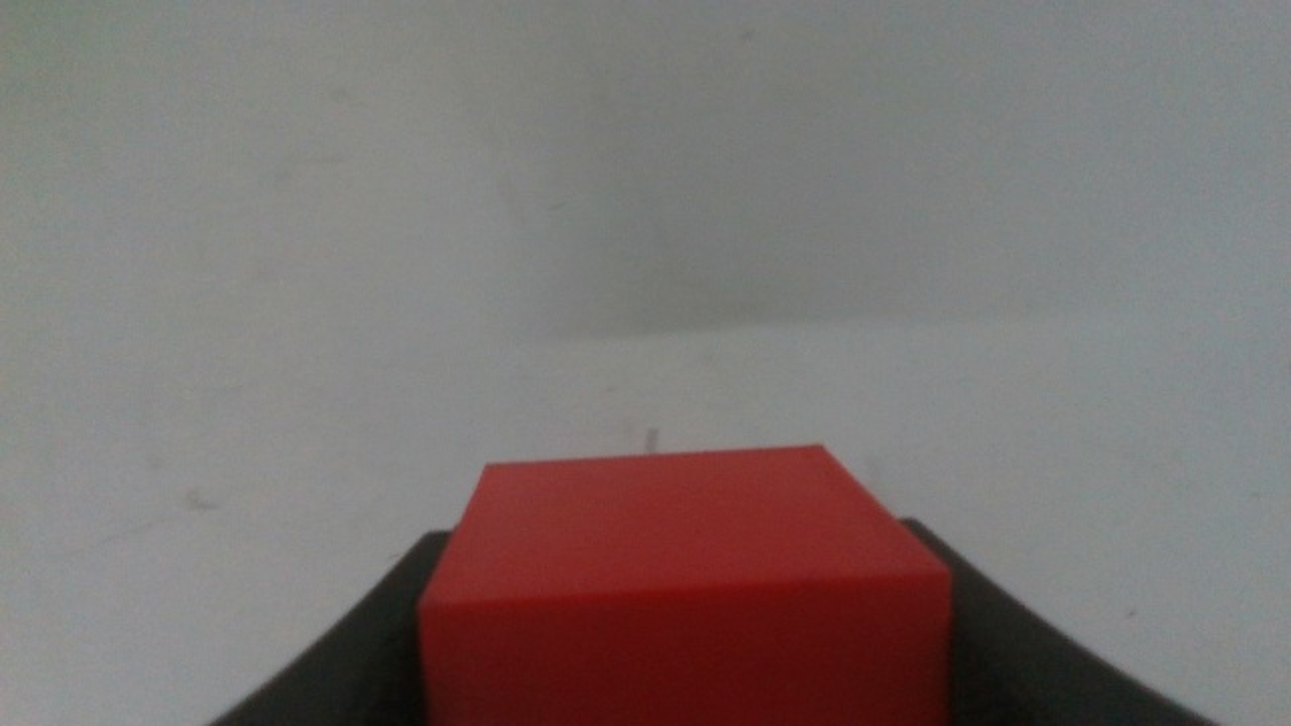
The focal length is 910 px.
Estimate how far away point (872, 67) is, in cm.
18.6
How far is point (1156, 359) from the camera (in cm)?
19.9
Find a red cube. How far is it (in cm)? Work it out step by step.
Pixel: (678, 587)
Edge pixels: (428, 585), (949, 585)
Apparent size = 949 − 428 = 521 px
Actual size ≈ 5.5 cm
Distance = focal length × actual size ÷ apparent size = 910 × 5.5 ÷ 521 = 9.6 cm
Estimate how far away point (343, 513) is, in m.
0.191
